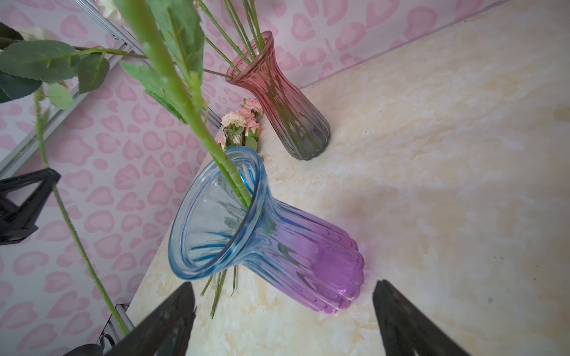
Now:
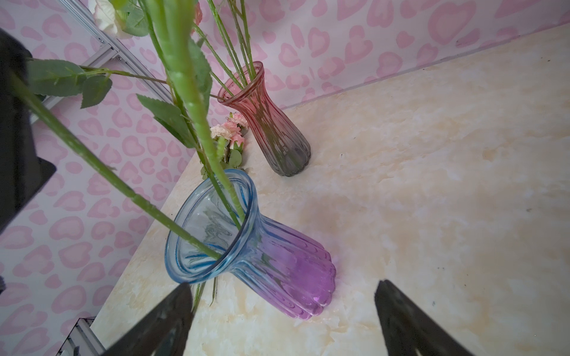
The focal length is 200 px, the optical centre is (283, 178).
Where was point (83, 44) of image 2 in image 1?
[99, 42]
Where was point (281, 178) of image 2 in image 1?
[299, 162]
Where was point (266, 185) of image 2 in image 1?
[283, 171]
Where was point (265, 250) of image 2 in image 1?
[281, 239]
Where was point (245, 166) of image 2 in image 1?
[261, 153]
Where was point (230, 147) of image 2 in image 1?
[245, 134]
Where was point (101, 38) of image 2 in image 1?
[114, 34]
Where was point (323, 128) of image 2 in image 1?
[343, 105]
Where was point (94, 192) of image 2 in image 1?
[121, 187]
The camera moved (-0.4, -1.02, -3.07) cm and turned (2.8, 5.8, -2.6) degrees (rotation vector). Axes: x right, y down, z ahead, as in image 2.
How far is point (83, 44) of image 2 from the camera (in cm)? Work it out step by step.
Match in image 1: (99, 42)
Lens distortion: small, but non-square pixels can throw off triangulation
Estimated depth ~ 62.8 cm
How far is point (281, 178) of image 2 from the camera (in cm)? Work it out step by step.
Match in image 1: (299, 162)
Lens distortion: small
Without the rotation = (299, 162) rotated by (-2.8, -5.8, 2.6) degrees = (279, 172)
Shift in y = 172 - 178 = -6 px, too small to triangulate
Estimated depth ~ 48.3 cm
